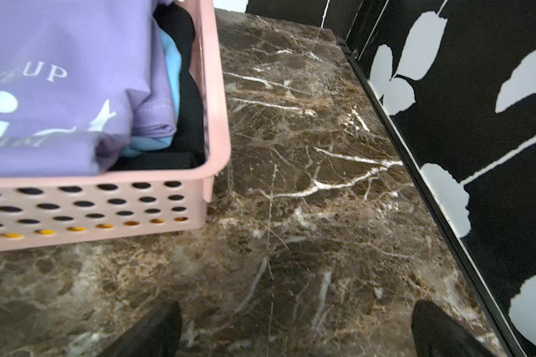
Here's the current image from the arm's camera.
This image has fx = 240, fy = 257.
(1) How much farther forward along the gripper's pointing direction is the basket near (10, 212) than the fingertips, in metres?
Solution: Approximately 0.033 metres.
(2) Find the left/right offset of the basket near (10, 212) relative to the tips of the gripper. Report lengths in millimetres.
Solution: 140 millimetres to the left.
